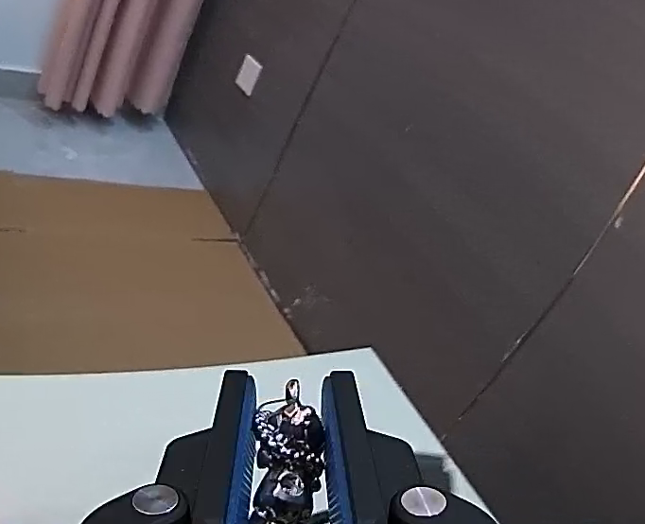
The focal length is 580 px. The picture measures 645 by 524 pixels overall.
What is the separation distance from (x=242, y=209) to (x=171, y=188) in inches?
9.31

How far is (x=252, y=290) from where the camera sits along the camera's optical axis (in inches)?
54.36

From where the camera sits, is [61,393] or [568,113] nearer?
[61,393]

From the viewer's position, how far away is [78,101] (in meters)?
1.577

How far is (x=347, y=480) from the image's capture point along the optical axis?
0.085 meters

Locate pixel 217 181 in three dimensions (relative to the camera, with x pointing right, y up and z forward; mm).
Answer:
(-292, 226, 1604)

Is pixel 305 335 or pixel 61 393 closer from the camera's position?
pixel 61 393

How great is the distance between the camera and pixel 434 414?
39.36 inches

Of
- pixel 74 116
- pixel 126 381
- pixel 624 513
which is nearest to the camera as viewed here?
pixel 126 381

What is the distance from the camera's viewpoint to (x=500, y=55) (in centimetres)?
90.0

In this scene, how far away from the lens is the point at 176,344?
3.699 ft

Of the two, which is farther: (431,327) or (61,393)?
(431,327)

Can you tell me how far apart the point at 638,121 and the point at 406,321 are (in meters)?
0.543

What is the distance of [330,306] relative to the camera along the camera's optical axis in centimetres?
122.3

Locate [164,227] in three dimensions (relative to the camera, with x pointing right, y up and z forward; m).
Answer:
(-0.395, 0.085, 1.419)

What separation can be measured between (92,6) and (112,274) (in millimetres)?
775

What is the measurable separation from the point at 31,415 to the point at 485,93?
2.728ft

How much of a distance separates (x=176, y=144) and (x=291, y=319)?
0.804m

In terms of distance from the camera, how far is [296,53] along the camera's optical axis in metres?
1.334

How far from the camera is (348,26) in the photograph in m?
1.193

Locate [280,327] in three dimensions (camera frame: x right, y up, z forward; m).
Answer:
(-0.094, -0.149, 1.316)

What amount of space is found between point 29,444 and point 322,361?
0.299 meters

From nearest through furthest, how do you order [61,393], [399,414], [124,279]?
[61,393]
[399,414]
[124,279]
